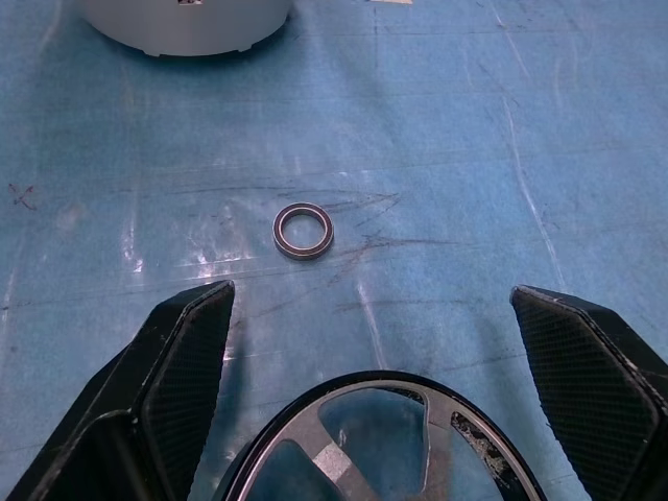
Of the spoked rotor at (381, 444) and the point at (644, 43), the camera is farther from the point at (644, 43).
The segment joining the point at (464, 210) and the spoked rotor at (381, 444) has a length of 8.8 centimetres.
From the lens, the point at (363, 214) is about 14.8 centimetres away.
In the comparison between the point at (153, 180) and the point at (18, 353), the closer to the camera is the point at (18, 353).
distance from the point at (153, 180) to the point at (644, 43) is roughly 25.7 centimetres
The point at (492, 139) and the point at (18, 353) sit about 18.2 centimetres from each other.
The point at (464, 210) is at a depth of 15.5 centimetres.
